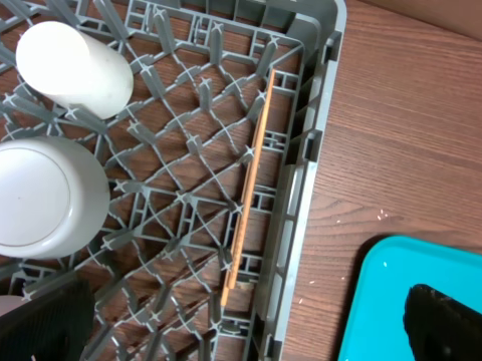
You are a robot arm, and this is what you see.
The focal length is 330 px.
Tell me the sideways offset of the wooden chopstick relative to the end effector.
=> 1.0 centimetres to the right.
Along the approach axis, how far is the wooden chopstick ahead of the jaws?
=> 25.1 centimetres.
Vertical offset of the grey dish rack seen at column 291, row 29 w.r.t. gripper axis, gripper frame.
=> 6.4 centimetres up.
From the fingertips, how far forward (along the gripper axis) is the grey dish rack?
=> 33.0 centimetres.
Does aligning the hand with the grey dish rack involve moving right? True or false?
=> True.
